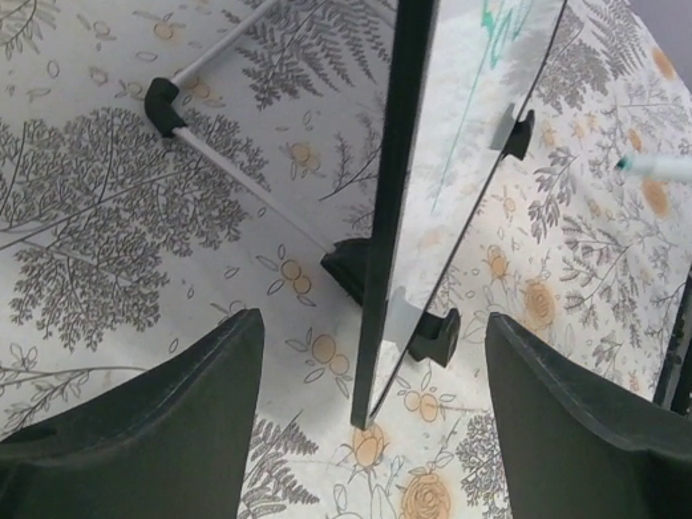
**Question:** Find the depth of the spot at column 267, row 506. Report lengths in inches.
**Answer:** 8 inches

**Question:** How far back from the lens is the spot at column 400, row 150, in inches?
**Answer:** 4 inches

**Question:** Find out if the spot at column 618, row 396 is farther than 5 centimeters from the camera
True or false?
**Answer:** true

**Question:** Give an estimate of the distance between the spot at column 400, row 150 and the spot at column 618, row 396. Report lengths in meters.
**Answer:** 0.06 meters

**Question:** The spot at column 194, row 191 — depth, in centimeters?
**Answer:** 24 centimeters

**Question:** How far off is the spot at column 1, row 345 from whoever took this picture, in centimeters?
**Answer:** 18 centimeters

